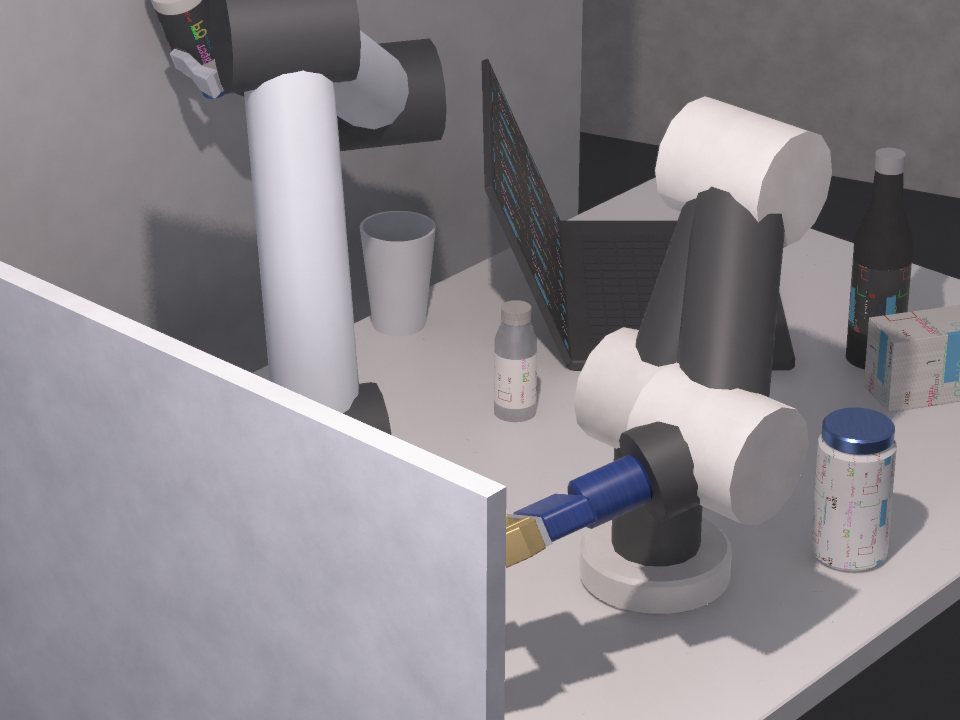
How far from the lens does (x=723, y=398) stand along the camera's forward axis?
2.225 metres

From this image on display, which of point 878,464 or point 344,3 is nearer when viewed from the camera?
point 344,3

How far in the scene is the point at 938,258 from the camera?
15.740 ft

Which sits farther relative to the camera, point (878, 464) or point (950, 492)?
point (950, 492)

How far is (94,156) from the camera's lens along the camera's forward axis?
107.47 inches

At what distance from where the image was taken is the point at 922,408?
9.021ft

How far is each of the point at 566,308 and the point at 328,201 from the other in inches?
26.05

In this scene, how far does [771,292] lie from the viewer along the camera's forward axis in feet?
7.519

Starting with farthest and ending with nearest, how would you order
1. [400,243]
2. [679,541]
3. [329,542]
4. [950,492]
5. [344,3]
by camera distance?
[400,243] → [950,492] → [679,541] → [344,3] → [329,542]

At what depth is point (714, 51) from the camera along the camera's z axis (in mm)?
5107

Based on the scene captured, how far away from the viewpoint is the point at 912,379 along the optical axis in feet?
8.960

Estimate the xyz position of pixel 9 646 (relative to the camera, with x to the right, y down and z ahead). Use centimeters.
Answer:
(-40.3, 24.5, 233.8)

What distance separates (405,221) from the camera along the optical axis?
9.499 ft

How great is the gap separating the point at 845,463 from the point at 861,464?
1.4 cm

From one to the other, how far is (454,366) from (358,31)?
2.098 ft

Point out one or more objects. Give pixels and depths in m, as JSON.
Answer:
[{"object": "jar", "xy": [853, 489], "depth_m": 2.429}, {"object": "bottle", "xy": [880, 255], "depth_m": 2.760}]

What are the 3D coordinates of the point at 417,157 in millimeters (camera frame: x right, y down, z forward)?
(-71, -231, 3116)

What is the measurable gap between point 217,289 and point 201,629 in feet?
2.777
